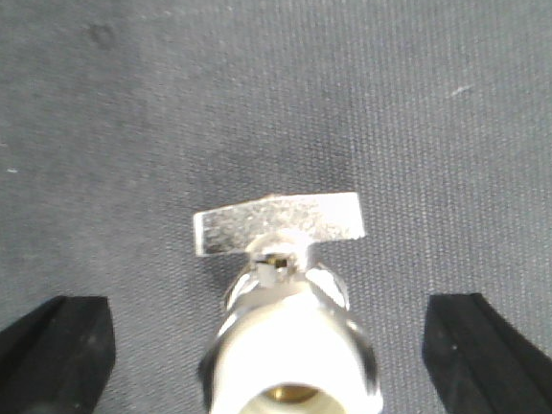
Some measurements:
If I'm looking through this camera, how far away is pixel (178, 106)? Tell me briefly. Approximately 15.8 centimetres.
If I'm looking through this camera, how far away is pixel (213, 406)? Tell me briefly. Approximately 10.3 centimetres.
If I'm looking through this camera, how far away is pixel (36, 287)? Tell me briefly. Approximately 17.0 centimetres.
